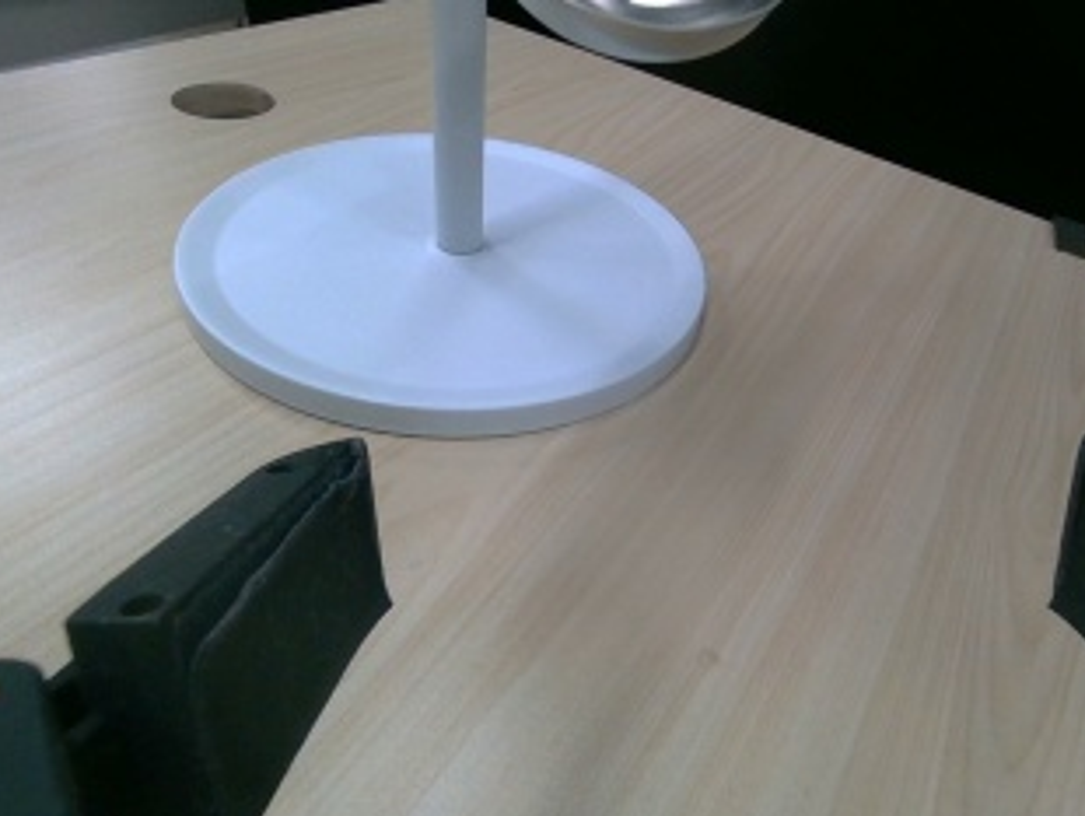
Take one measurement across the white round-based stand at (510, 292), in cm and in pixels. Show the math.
Real size ≈ 19.8 cm
Endpoints: (175, 262), (701, 310)
Size in the image = √((701 - 175)² + (310 - 262)²) = 528 px
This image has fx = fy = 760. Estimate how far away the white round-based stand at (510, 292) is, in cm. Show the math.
Distance from the camera = focal length × real size / size in the image = 760 × 19.8 / 528 = 28.5 cm
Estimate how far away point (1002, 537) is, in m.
0.260
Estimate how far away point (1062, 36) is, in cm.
66.2
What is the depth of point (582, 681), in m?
0.196
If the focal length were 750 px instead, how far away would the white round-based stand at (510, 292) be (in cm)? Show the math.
Distance from the camera = focal length × real size / size in the image = 750 × 19.8 / 528 = 28.1 cm
